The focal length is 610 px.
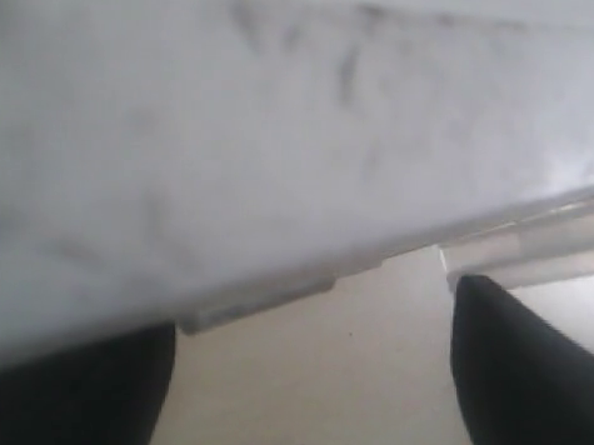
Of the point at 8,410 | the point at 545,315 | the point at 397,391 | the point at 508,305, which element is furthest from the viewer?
the point at 545,315

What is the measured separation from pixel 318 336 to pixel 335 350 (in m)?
0.01

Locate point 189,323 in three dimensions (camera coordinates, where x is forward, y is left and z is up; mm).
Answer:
(297, 50, -47)

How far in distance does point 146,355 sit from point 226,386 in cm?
19.8

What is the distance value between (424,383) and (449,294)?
0.211 feet

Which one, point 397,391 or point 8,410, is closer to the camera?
point 8,410

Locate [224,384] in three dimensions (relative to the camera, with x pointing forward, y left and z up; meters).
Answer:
(0.300, 0.034, -0.076)

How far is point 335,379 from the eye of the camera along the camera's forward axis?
0.34 meters

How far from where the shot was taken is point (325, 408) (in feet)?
1.08

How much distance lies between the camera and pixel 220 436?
0.960ft

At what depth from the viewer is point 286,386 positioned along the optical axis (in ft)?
1.05

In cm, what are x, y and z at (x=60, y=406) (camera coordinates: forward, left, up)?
(7.5, 2.7, -2.1)

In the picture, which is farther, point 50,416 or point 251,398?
point 251,398

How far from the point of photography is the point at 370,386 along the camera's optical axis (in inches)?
13.88

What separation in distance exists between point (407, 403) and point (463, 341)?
0.27 metres

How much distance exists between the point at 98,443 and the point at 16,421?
0.03 metres

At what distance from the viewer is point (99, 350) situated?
9.1 cm

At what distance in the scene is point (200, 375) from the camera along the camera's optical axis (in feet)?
0.96

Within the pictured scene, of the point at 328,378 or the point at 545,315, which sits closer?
the point at 328,378

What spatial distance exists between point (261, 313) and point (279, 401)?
0.143 feet

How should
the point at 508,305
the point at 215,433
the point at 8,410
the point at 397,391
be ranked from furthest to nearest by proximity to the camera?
the point at 397,391, the point at 215,433, the point at 508,305, the point at 8,410

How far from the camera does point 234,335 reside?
1.016 feet

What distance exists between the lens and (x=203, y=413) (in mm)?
290
